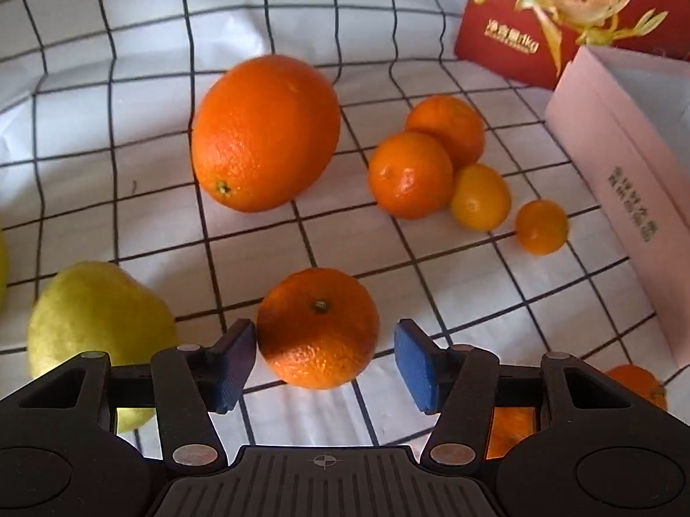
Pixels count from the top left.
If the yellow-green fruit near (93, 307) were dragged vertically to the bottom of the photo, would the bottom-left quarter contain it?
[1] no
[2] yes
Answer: [2] yes
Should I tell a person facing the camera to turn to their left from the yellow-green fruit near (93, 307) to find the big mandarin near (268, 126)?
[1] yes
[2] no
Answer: [1] yes
